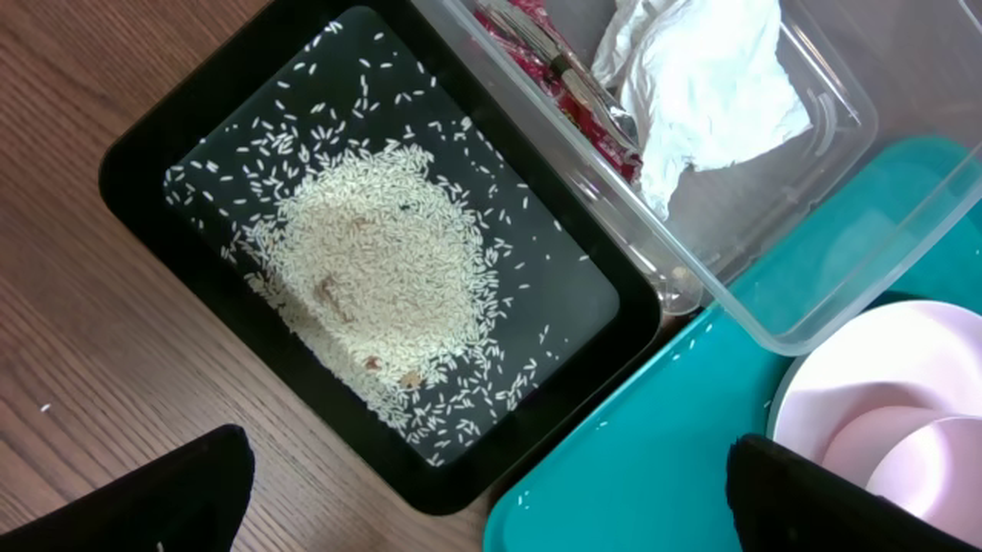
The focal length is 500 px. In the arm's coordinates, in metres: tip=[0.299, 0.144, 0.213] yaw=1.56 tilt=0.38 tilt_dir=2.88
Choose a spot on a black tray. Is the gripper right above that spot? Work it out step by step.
Black tray: pixel (438, 489)
Where the gripper would land: (455, 301)
Gap right in the picture ≈ -0.011 m
Gap up in the picture ≈ -0.118 m
Picture right, in the arm's axes = (cos(yaw), sin(yaw)) = (cos(1.56), sin(1.56)) = (0.011, 1.000)
Picture up, in the arm's axes = (-sin(yaw), cos(yaw)) = (-1.000, 0.011)
Move = gap right × picture right + gap up × picture up = -0.011 × (0.011, 1.000) + (-0.118) × (-1.000, 0.011) = (0.118, -0.012) m
Target = tip + move = (0.299, 0.144) + (0.118, -0.012) = (0.417, 0.132) m
Distance to move = √(0.118² + (-0.012)²) = 0.119 m
Lined up (within 0.02 m)? 0.119 ≥ 0.02, so no
